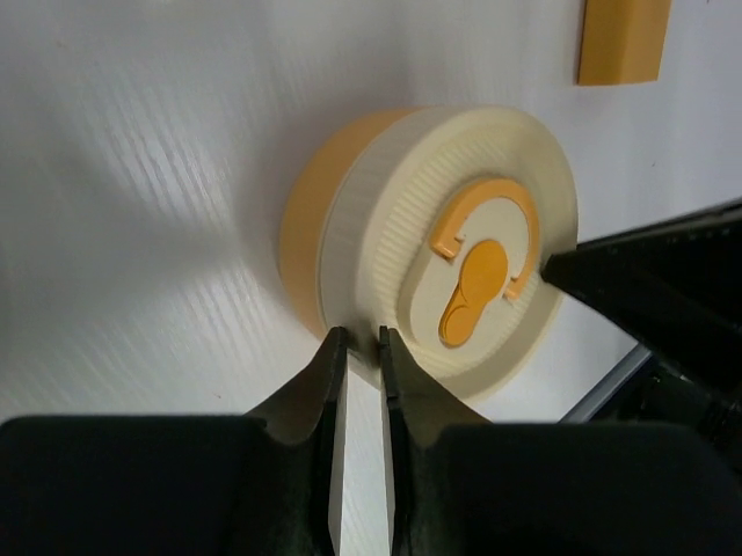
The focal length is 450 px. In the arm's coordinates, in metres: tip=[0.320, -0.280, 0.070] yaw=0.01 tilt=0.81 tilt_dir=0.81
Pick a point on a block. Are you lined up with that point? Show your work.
Block: at (624, 41)
Spot straight below the gripper: (321, 312)
Offset right in the image: about 0.195 m
Offset up in the image: about 0.116 m
Image right, in the arm's axes = (cos(yaw), sin(yaw)) = (cos(0.01), sin(0.01)) = (1.000, 0.010)
Image up, in the arm's axes = (-sin(yaw), cos(yaw)) = (-0.010, 1.000)
Move = offset right * image right + offset up * image up = 0.195 * (1.000, 0.010) + 0.116 * (-0.010, 1.000) = (0.194, 0.118) m
New position = tip + move = (0.320, -0.280) + (0.194, 0.118) = (0.514, -0.162) m
Distance to move = sqrt(0.194^2 + 0.118^2) = 0.227 m
Lined up (within 0.02 m)? 0.227 >= 0.02, so no
